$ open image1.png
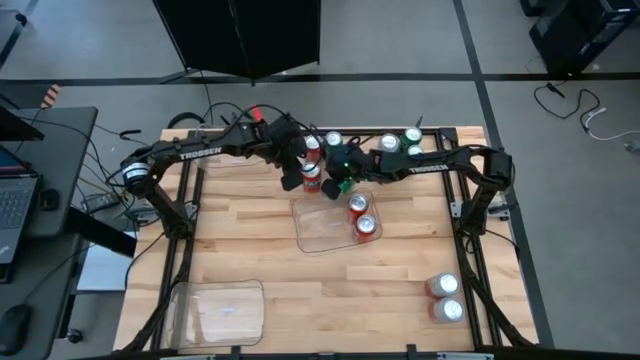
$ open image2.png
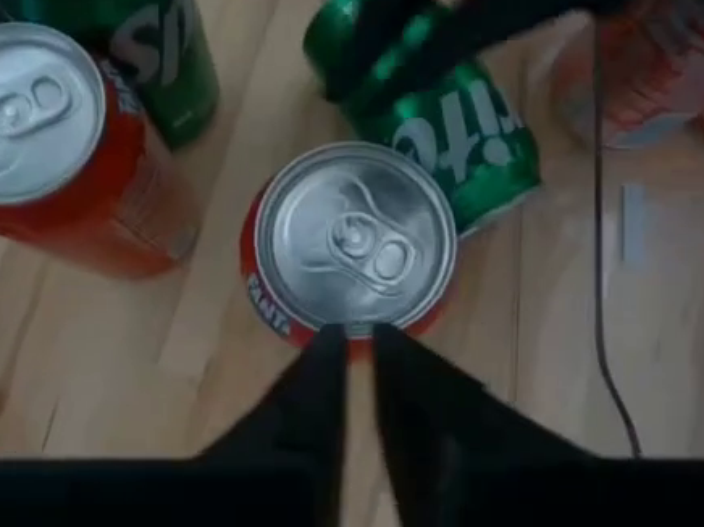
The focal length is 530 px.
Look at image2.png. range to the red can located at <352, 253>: 139mm
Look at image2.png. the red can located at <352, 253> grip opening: 58mm
